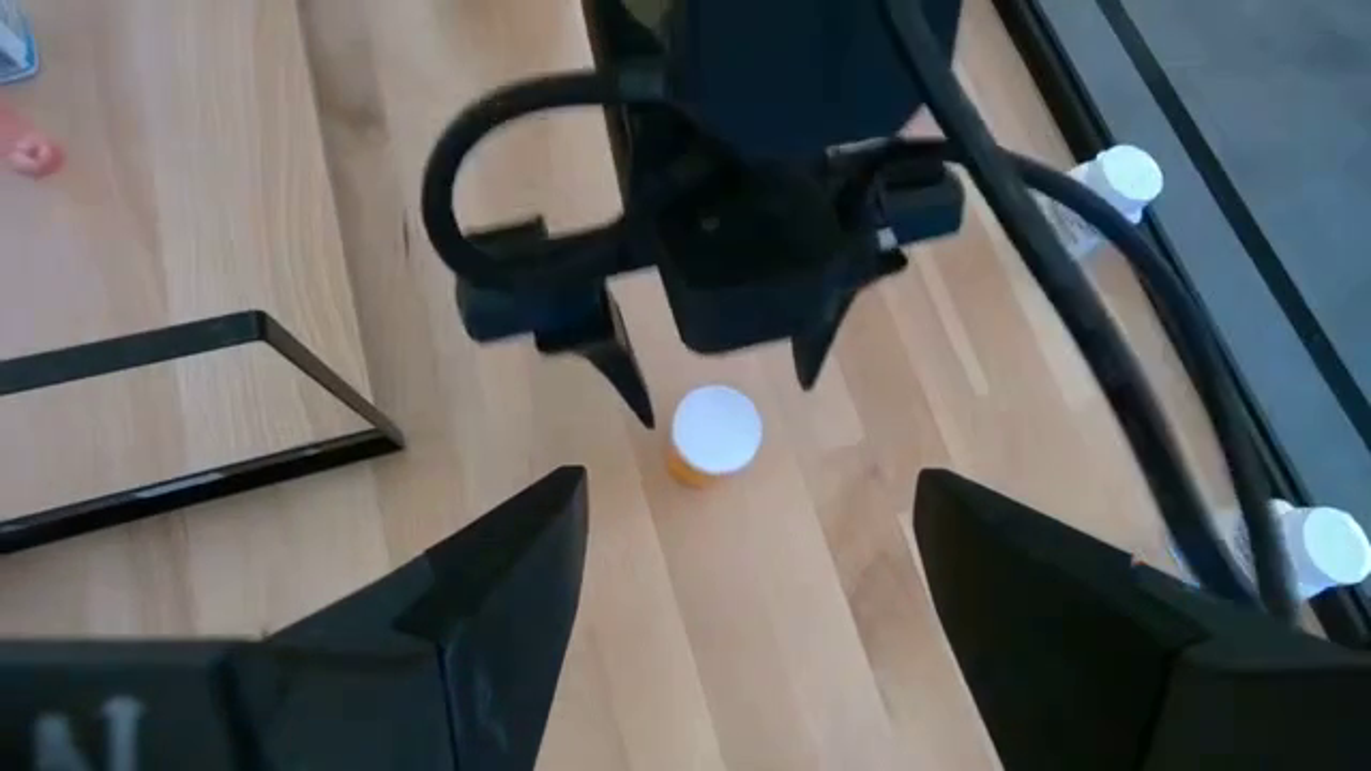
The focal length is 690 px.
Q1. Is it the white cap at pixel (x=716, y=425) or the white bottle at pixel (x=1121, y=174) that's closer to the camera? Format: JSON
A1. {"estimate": "white cap"}

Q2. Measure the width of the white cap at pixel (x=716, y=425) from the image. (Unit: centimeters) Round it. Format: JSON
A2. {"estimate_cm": 5}

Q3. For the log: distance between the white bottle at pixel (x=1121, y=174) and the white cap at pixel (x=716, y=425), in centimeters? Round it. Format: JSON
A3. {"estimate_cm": 31}

